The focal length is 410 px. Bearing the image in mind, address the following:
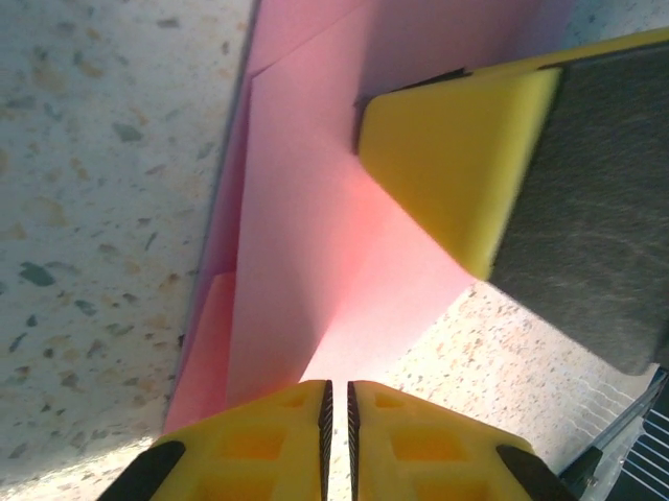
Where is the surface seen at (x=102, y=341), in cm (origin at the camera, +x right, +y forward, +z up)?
(-4.2, 7.3, -1.7)

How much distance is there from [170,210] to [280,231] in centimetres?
2.4

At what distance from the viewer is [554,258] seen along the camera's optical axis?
66mm

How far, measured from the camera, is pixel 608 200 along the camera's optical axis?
6.0 centimetres

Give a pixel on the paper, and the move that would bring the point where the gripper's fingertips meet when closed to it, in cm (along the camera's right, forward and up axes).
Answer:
(303, 240), offset (-0.8, -0.1, 3.6)

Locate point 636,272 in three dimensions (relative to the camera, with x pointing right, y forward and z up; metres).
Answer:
(0.047, 0.063, -0.004)

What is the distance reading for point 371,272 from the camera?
0.110 m

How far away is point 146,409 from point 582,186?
0.298 feet

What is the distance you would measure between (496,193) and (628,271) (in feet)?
0.079

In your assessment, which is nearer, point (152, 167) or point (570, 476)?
point (152, 167)

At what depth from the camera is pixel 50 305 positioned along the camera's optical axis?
0.217ft

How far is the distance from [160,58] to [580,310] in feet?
0.261

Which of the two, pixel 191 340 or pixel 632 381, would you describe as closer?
pixel 191 340

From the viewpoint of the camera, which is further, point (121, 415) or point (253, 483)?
point (121, 415)

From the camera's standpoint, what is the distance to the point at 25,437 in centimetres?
7.2

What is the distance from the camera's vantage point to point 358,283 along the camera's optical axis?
0.108 meters

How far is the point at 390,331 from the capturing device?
12.5cm

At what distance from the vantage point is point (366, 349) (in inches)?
4.76
